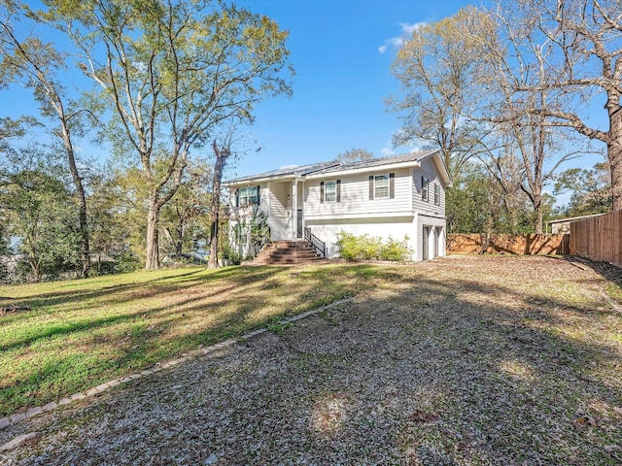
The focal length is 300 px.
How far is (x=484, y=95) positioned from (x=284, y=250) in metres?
10.7

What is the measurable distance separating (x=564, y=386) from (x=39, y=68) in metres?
21.4

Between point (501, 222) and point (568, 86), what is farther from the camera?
point (501, 222)

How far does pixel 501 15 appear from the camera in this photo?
11.0 m

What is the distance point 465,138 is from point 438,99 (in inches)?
144

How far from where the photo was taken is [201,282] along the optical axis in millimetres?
10164

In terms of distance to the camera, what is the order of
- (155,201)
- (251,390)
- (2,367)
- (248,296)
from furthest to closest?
(155,201), (248,296), (2,367), (251,390)

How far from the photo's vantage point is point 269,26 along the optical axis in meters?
14.0

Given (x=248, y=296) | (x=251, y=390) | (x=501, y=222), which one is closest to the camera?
(x=251, y=390)

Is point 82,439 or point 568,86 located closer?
point 82,439

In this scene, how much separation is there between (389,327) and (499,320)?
6.42 ft

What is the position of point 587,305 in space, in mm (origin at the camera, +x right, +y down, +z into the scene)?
(5531, 1448, 5961)

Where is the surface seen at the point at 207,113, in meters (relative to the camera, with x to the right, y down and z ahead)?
(-5.31, -6.15, 15.27)

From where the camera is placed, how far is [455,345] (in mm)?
4109

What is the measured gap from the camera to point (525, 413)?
2.57 meters

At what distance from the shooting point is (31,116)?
48.2ft

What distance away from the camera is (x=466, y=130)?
22812 millimetres

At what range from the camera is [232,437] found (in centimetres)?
234

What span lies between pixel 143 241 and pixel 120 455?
65.2 ft

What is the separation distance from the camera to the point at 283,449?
2189 millimetres

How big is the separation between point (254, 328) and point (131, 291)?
5.66 meters

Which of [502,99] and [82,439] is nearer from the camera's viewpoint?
[82,439]

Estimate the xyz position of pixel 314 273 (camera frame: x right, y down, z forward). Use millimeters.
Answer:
(123, 1456, 10758)
